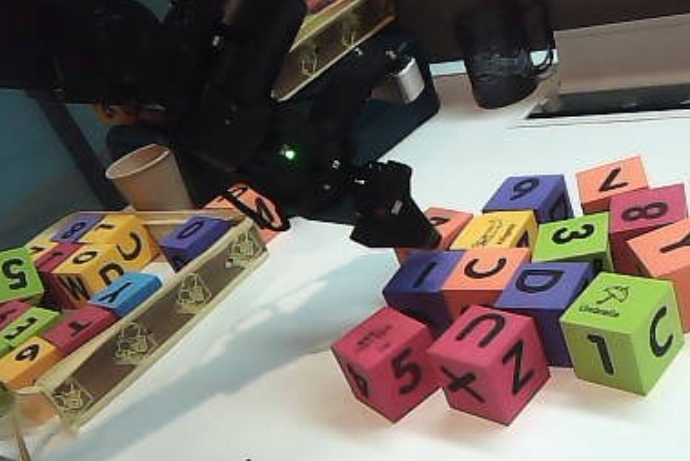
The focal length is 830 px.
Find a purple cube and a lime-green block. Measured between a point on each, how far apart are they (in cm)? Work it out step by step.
Purple cube: at (543, 290), depth ≈ 53.7 cm
Lime-green block: at (623, 327), depth ≈ 48.1 cm
Offset in the image plane ≈ 4.6 cm
Depth offset = 53.7 − 48.1 = 5.6 cm
Total distance = √(offset in the image plane² + depth offset²) = √(4.6² + 5.6²) = 7.2 cm
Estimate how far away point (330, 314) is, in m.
0.704
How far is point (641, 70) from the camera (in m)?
0.865
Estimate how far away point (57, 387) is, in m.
0.671
